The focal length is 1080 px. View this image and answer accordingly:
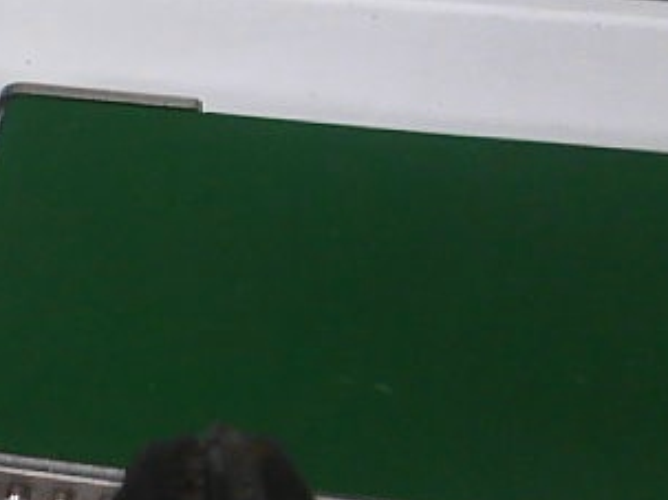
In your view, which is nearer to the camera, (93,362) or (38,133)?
(93,362)

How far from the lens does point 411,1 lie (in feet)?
1.826

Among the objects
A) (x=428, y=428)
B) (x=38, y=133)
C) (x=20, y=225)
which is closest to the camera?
(x=428, y=428)

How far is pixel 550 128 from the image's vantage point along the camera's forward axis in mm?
511

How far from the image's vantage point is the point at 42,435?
326 mm

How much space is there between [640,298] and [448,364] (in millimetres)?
71

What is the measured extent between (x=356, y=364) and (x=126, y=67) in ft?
0.757

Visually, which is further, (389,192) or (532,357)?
(389,192)

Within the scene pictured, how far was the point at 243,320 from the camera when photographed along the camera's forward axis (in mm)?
358

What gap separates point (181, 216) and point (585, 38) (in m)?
0.259

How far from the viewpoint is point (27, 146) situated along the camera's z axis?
1.285 feet

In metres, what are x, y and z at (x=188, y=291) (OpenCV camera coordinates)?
(-0.049, 0.014, 0.363)

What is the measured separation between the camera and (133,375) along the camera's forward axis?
0.342m

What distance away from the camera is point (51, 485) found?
32.1cm

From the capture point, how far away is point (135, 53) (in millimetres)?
520

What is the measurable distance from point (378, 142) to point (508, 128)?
120 millimetres

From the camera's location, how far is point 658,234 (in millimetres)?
393

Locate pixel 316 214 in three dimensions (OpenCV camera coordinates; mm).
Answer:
(-6, -13, 386)

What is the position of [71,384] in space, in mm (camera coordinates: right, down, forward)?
(-84, 43, 338)

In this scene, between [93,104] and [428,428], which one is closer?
[428,428]

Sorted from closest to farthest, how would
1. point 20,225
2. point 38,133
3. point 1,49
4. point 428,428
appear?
1. point 428,428
2. point 20,225
3. point 38,133
4. point 1,49

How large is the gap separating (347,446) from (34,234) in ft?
0.432

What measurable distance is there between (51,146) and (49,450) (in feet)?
0.404
